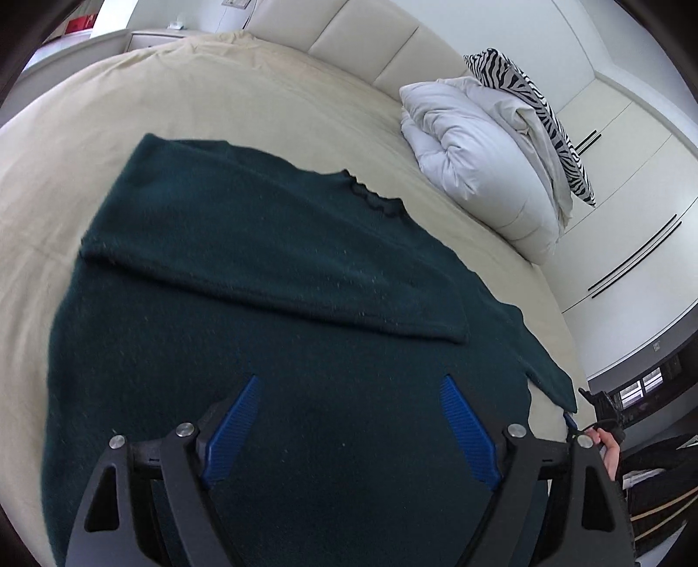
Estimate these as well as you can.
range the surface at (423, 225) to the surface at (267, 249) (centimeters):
27
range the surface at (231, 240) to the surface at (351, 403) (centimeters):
12
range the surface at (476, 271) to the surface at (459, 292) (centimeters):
14
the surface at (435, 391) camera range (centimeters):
20
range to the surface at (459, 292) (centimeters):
31
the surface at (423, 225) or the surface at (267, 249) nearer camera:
surface at (267, 249)
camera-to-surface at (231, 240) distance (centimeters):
15
